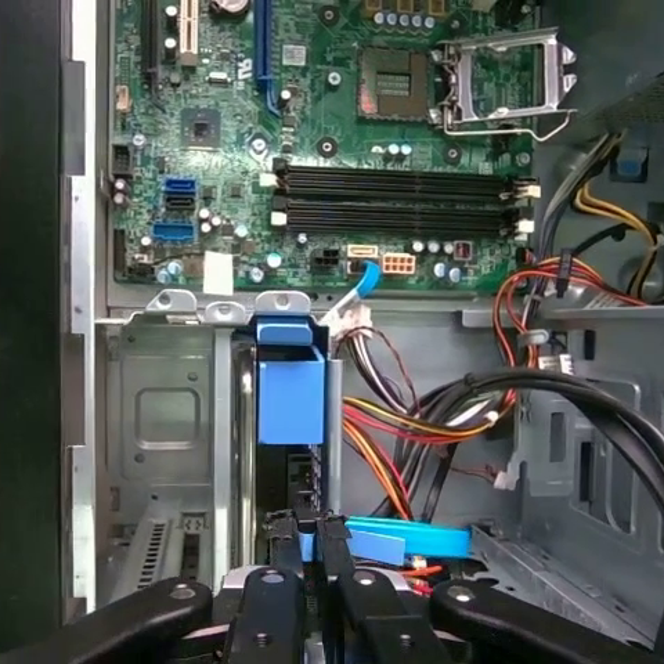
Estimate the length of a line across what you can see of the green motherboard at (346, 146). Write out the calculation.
Physical size ≈ 24.6 cm
Endpoints: (112, 146), (530, 146)
Size in pixels = 530 - 112 = 418 px
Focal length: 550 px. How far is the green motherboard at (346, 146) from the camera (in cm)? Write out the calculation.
Depth = focal length * physical size / size in pixels = 550 * 24.6 / 418 = 32.4 cm
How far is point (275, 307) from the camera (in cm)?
17.1
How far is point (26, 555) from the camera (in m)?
0.151
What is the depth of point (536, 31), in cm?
30.9
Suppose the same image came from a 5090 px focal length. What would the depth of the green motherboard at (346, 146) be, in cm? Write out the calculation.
Depth = focal length * physical size / size in pixels = 5090 * 24.6 / 418 = 299.6 cm
